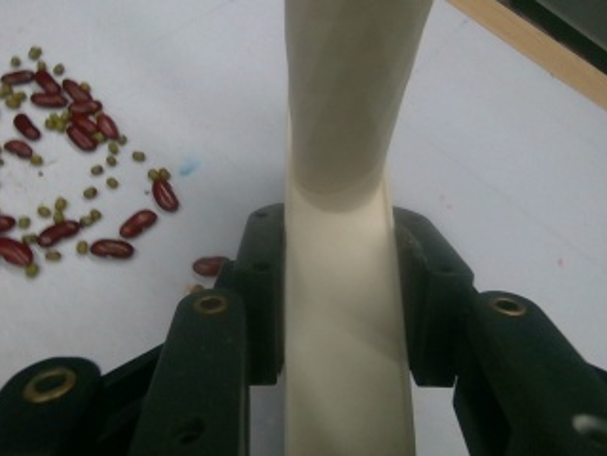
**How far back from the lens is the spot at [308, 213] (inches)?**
4.0in

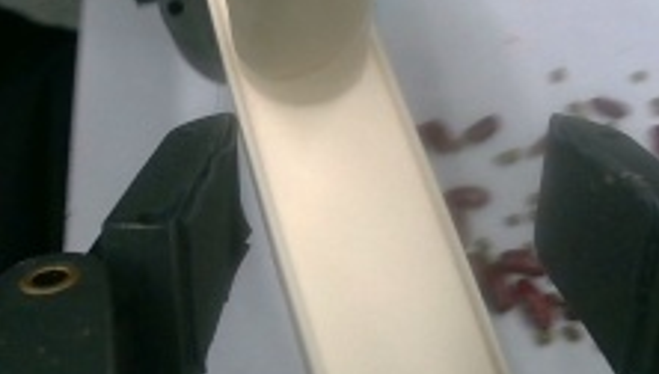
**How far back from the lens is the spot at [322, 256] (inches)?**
3.5in

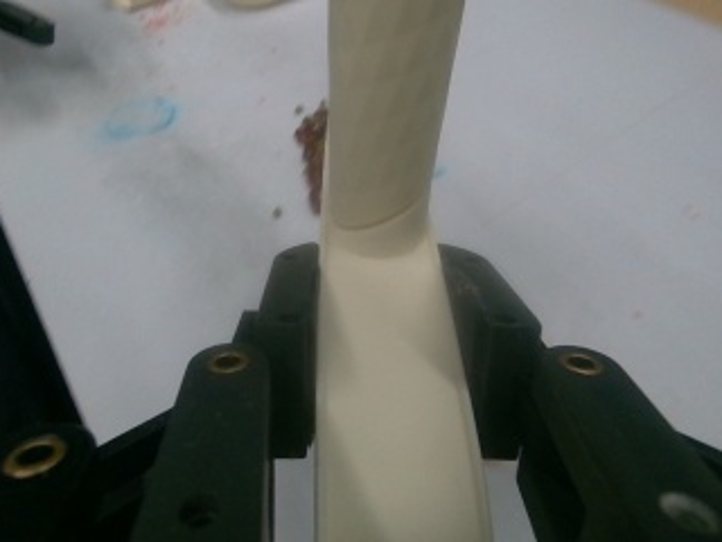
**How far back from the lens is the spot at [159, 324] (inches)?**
9.4in

